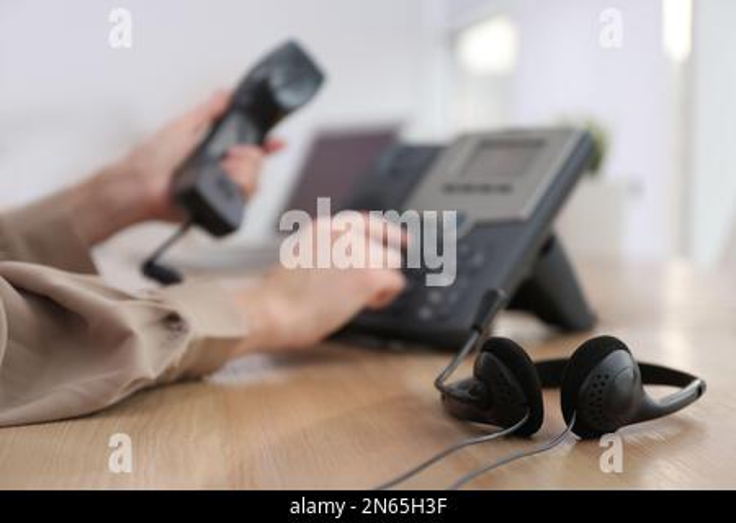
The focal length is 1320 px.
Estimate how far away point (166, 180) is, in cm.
117.8
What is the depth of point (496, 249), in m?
0.95
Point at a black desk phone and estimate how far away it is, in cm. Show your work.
Position in the image: (489, 231)
Edge pixels: (398, 339), (561, 129)
Apparent size = sqrt((561 - 398)^2 + (339 - 129)^2) = 266 px
Actual size: about 19.9 cm
Depth = focal length * actual size / apparent size = 1320 * 19.9 / 266 = 98.8 cm
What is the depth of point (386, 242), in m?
0.95
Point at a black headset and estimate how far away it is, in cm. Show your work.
Position in the image: (578, 383)
Edge pixels: (444, 399), (702, 379)
Apparent size = sqrt((702 - 444)^2 + (399 - 379)^2) = 259 px
Actual size: about 14.0 cm
Depth = focal length * actual size / apparent size = 1320 * 14.0 / 259 = 71.4 cm
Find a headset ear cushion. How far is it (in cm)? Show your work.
Position in the image: (522, 376)
Edge pixels: (502, 339), (540, 425)
Apparent size = sqrt((540 - 502)^2 + (425 - 339)^2) = 94 px
Actual size: about 5.1 cm
Depth = focal length * actual size / apparent size = 1320 * 5.1 / 94 = 71.6 cm
